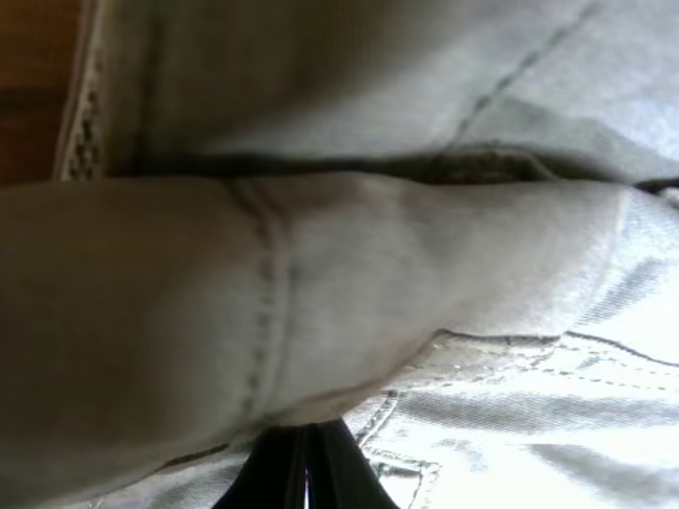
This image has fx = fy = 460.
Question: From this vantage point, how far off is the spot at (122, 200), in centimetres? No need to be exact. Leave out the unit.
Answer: 6

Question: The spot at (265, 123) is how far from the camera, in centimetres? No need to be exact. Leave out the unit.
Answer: 7

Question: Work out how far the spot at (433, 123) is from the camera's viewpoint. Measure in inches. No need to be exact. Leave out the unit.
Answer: 3

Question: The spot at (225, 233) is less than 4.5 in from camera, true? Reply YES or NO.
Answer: YES

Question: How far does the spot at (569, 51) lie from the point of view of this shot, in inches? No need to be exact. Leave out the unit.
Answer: 3

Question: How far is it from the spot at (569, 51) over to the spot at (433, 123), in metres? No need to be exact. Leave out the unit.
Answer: 0.02

